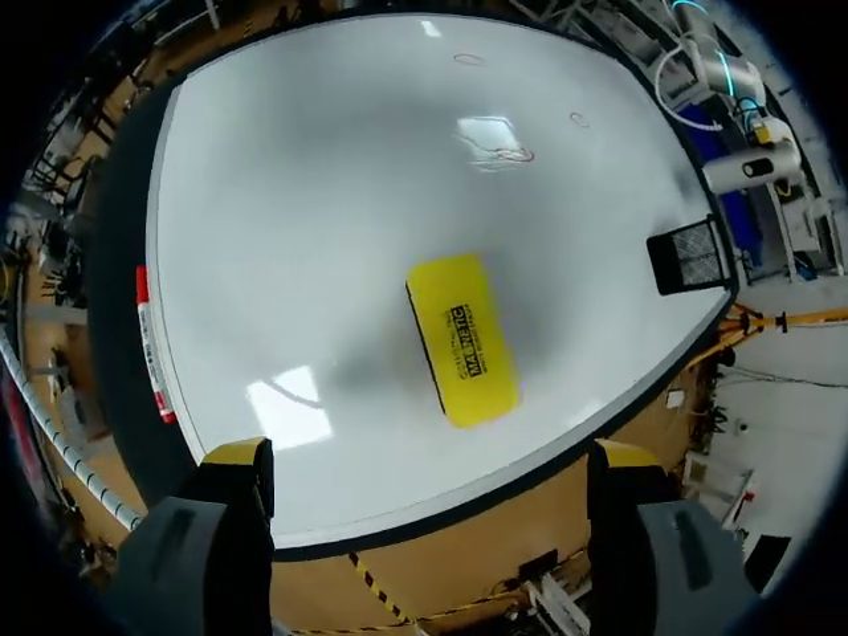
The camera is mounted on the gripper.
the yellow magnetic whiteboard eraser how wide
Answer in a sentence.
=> It's about 0.050 metres across.
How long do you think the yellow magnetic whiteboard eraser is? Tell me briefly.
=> Around 0.111 metres long.
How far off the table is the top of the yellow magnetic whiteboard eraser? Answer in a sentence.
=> It reaches 0.027 metres.
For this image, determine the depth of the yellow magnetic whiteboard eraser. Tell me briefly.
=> Looks like 0.175 metres.
